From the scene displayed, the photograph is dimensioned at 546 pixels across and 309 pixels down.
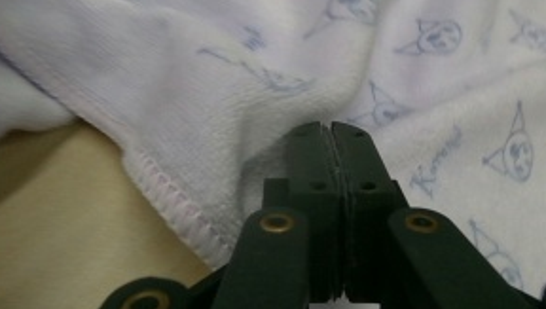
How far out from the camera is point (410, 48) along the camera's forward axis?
16.1 centimetres

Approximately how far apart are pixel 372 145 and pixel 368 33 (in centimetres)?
6.8

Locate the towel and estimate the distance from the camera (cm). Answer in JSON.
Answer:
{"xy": [454, 54], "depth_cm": 16.3}

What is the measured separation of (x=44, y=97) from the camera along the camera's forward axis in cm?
9.8

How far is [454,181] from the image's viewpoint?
13.4 centimetres

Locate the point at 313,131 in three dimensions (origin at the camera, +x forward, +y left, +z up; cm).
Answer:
(10.4, -1.0, 0.6)

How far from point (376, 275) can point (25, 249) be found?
87 mm

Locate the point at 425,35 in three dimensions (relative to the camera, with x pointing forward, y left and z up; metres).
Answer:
(0.165, -0.063, 0.049)

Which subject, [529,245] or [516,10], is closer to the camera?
[529,245]

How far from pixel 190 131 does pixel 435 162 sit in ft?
0.27

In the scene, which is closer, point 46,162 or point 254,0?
point 46,162

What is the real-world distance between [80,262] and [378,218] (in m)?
0.08

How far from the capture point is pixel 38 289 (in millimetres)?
104

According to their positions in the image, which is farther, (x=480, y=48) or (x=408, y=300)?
(x=480, y=48)

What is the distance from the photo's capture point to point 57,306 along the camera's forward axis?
0.337 feet

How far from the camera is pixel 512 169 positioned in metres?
0.15

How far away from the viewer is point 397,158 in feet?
0.42

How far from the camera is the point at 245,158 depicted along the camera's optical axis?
100 millimetres
